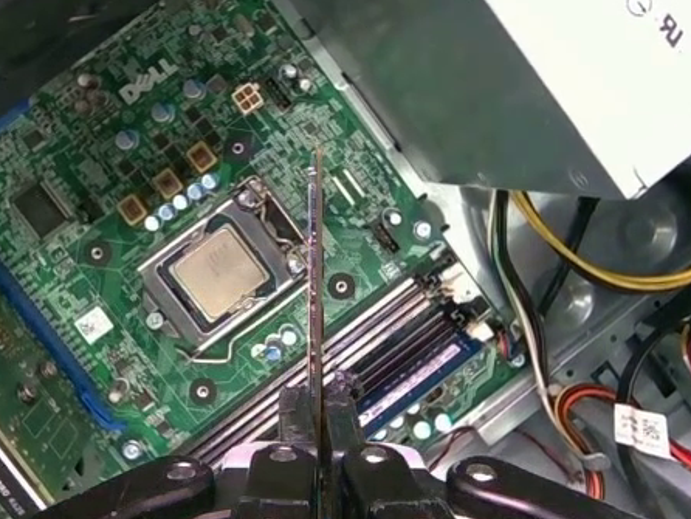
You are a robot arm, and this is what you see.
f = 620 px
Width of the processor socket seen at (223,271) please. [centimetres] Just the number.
4.6
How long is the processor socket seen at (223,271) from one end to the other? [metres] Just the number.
0.067
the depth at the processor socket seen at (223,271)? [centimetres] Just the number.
26.1
